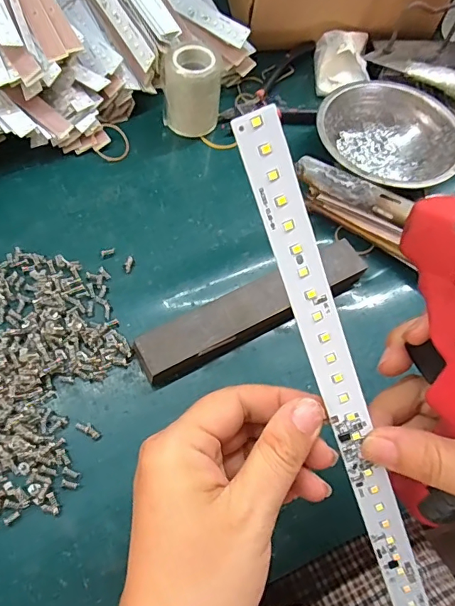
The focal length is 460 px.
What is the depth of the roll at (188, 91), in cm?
41.2
